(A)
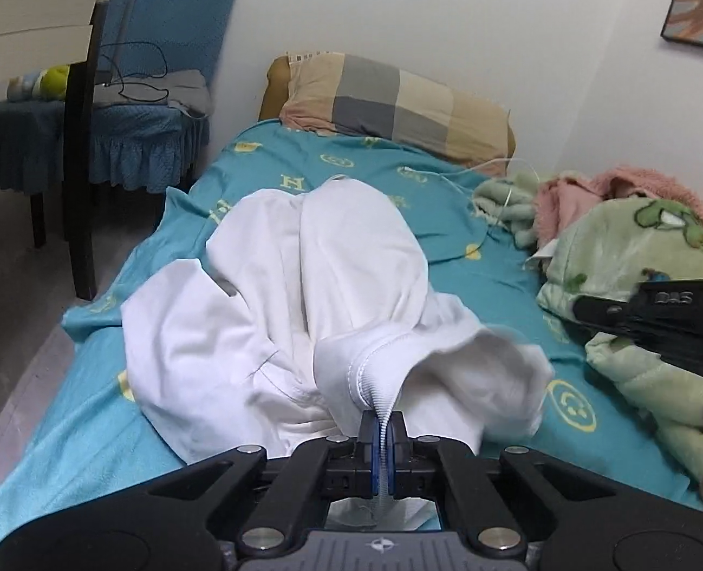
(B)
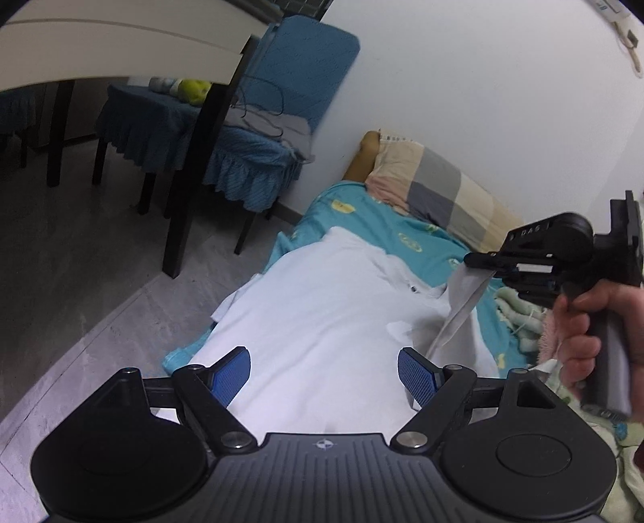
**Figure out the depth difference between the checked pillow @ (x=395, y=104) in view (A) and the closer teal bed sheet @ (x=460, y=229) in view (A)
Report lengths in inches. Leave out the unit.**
14.1

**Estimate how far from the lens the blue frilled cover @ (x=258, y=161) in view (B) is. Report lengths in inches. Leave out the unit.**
33.7

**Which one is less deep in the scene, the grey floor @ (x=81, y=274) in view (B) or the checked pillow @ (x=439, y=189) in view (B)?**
grey floor

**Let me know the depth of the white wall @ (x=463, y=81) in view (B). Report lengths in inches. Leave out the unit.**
37.5

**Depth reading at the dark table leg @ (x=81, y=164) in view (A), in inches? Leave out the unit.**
27.3

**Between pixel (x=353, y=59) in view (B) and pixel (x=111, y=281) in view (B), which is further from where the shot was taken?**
pixel (x=353, y=59) in view (B)

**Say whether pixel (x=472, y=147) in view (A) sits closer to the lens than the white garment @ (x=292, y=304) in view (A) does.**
No

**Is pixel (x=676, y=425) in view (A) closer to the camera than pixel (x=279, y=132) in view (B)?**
Yes

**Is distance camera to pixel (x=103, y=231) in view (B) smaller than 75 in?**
Yes

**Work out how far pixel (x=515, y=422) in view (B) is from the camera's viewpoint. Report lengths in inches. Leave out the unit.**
2.4

